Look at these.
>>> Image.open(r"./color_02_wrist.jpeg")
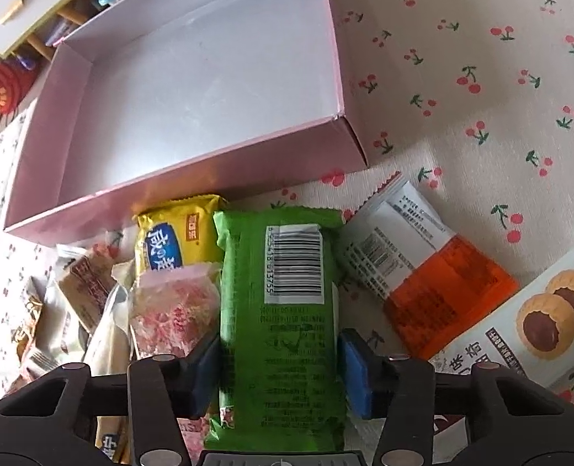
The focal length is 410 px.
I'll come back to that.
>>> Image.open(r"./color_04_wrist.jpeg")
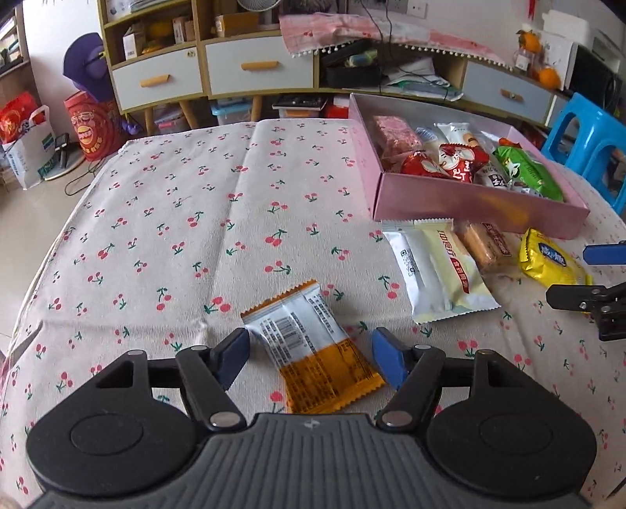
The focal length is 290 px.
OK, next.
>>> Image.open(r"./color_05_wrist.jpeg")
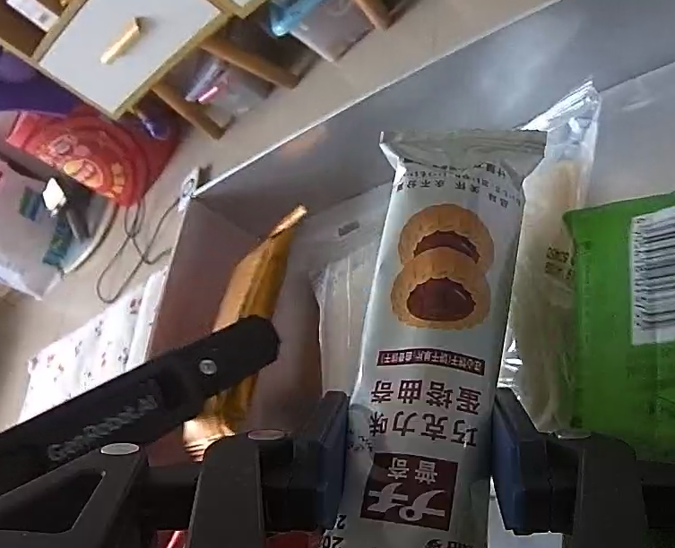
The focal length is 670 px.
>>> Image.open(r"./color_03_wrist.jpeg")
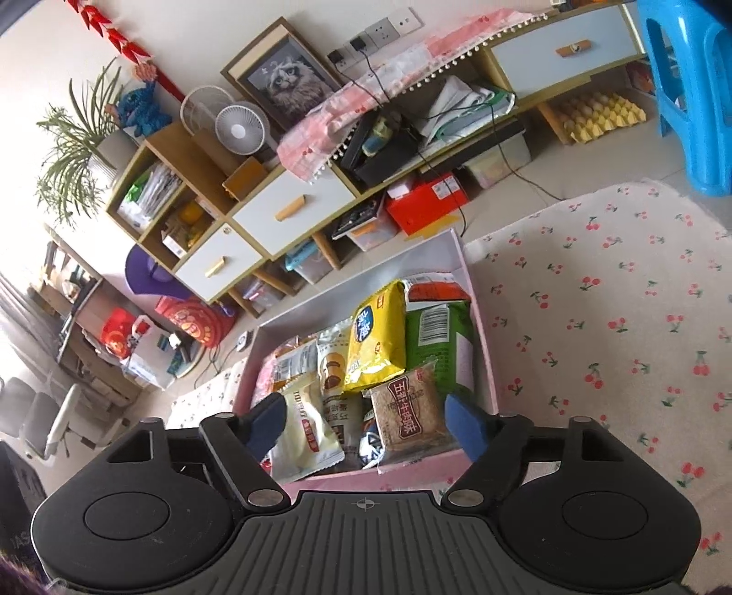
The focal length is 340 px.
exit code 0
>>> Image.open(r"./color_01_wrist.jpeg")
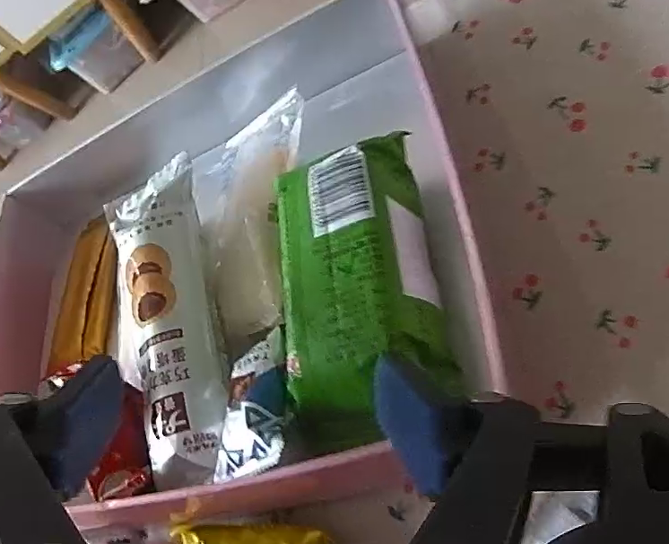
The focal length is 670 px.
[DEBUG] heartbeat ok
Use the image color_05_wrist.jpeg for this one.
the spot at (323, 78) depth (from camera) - 1096 millimeters.
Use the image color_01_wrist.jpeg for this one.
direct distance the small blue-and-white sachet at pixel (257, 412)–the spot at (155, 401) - 48 millimeters.
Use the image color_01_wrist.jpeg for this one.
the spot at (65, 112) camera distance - 1157 millimeters.
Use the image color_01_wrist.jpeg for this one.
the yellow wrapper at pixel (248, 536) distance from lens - 208 millimeters.
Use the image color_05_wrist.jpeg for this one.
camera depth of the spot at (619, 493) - 73 millimeters.
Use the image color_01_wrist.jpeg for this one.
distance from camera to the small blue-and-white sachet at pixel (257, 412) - 208 millimeters.
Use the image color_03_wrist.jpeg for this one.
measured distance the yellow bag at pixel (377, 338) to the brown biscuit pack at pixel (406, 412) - 65 millimeters.
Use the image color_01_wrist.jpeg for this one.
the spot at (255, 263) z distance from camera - 258 millimeters.
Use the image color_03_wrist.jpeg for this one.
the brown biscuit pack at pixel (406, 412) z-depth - 178 millimeters.
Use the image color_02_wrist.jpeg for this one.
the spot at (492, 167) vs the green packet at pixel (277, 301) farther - The spot at (492, 167).
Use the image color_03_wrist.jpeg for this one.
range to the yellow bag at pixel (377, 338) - 230 millimeters.
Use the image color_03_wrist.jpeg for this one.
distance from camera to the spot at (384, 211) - 1017 millimeters.
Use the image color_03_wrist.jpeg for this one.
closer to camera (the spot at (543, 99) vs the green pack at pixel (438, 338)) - The green pack at pixel (438, 338).
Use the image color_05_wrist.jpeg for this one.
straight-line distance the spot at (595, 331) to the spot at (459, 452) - 42 millimeters.
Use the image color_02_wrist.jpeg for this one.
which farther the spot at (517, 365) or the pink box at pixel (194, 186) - The pink box at pixel (194, 186).
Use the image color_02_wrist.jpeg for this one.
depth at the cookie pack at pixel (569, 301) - 114 millimeters.
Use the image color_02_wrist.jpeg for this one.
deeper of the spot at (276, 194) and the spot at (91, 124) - The spot at (91, 124).
